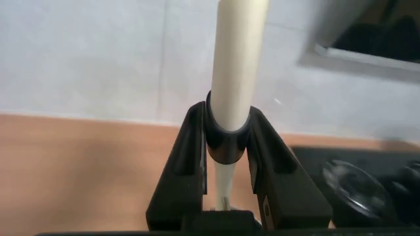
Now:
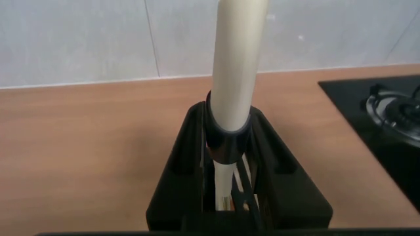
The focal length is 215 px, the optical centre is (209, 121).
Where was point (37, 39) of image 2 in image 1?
[52, 75]
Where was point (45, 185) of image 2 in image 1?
[45, 220]
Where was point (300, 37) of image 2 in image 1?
[277, 104]
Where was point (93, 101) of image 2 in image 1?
[93, 138]
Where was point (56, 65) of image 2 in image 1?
[61, 98]
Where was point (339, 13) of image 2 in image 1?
[308, 92]
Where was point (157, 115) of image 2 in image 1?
[152, 158]
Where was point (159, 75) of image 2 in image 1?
[155, 118]
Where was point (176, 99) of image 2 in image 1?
[169, 145]
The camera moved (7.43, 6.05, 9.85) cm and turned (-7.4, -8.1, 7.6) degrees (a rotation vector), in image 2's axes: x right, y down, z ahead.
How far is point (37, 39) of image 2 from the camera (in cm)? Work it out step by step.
Match in image 1: (52, 75)
Lens distortion: small
Corrected for the turn = (52, 75) rotated by (7.4, 8.1, -7.6) degrees = (85, 69)
Parallax in x = 85 − 37 = 48 px
Pixels from centre = 85 − 209 = -124 px
Depth = (focal length × move right − pixels from centre × move ahead) / parallax = (215 × 7.43 − (-124) × 9.85) / 48 = (1597.45 − (-1221.4)) / 48 = 2818.85 / 48 = 58.7 cm
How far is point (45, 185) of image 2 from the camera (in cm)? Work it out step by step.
Match in image 1: (45, 220)
Lens distortion: small
Corrected for the turn = (45, 220) rotated by (7.4, 8.1, -7.6) degrees = (106, 197)
Parallax in x = 106 − 45 = 61 px
Pixels from centre = 106 − 209 = -103 px
Depth = (focal length × move right − pixels from centre × move ahead) / parallax = (215 × 7.43 − (-103) × 9.85) / 61 = (1597.45 − (-1014.55)) / 61 = 2612 / 61 = 42.8 cm
